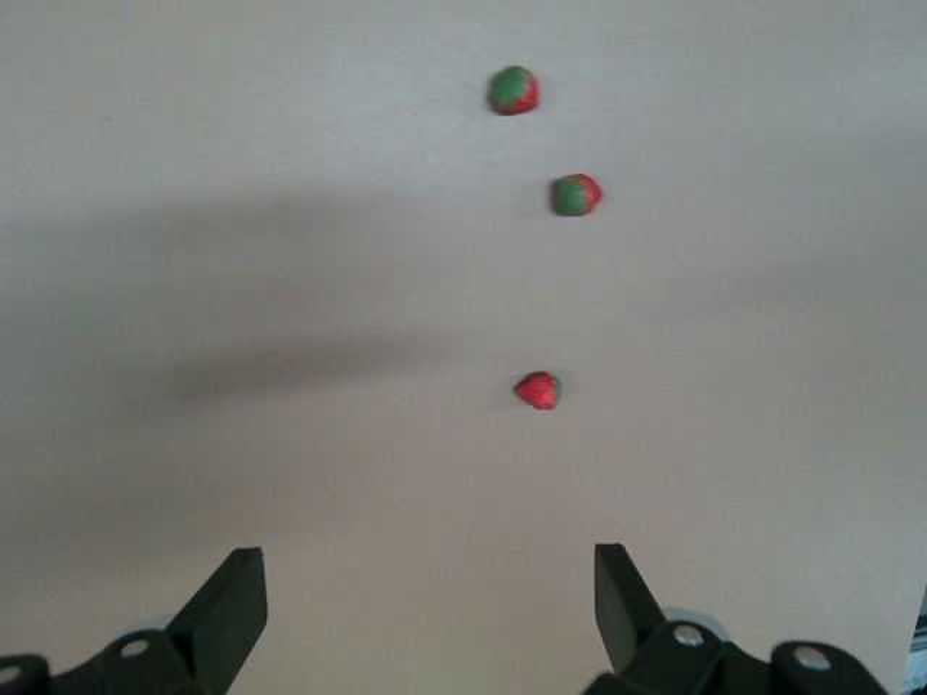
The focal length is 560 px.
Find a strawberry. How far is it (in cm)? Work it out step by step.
Pixel: (513, 90)
Opposite edges: (490, 90), (538, 90)
Apparent span = 538 - 490 = 48 px
Physical span ~ 3.4 cm
Depth = focal length * physical span / apparent span = 560 * 3.4 / 48 = 39.7 cm
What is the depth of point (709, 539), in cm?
57.7
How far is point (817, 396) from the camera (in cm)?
54.3
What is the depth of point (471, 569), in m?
0.537
